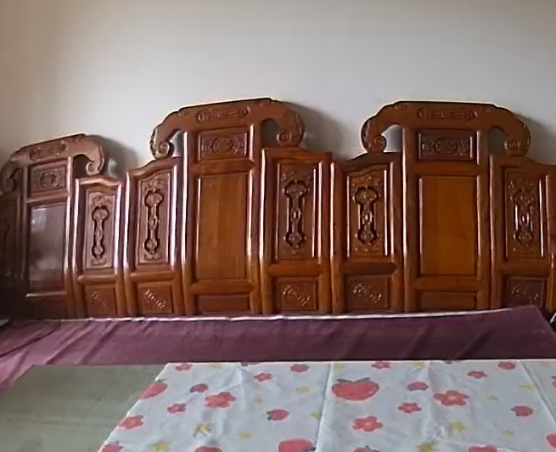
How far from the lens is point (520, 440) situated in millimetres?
623

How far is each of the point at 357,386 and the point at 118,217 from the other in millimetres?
1209

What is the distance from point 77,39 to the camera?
1820 millimetres

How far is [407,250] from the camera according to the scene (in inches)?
60.98

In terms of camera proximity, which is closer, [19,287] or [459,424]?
[459,424]

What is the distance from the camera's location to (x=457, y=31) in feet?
5.073

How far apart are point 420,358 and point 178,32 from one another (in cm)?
134.6

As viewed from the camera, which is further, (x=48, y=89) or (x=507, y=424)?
(x=48, y=89)

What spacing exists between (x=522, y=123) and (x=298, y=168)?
71.1 centimetres

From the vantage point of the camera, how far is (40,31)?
184.8 centimetres

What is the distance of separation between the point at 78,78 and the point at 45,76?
0.169 m

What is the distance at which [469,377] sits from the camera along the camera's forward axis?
83.4 cm

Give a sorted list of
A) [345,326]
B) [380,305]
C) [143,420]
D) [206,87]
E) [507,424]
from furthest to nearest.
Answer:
[206,87] > [380,305] > [345,326] > [143,420] > [507,424]

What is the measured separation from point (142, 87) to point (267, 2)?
1.671ft

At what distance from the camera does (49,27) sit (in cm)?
183.8

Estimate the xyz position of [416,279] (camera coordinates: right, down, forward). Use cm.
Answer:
(41.8, 15.8, 154.0)

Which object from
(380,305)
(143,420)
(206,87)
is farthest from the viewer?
(206,87)

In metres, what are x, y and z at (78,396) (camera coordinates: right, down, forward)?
(-0.390, 0.290, 0.903)

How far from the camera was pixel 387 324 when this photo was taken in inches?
55.56

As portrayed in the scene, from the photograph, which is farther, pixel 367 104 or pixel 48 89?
pixel 48 89

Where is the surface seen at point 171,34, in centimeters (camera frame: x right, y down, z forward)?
(-39.8, -68.2, 174.3)

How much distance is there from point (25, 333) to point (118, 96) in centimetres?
86.5

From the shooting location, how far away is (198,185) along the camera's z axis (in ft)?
5.641
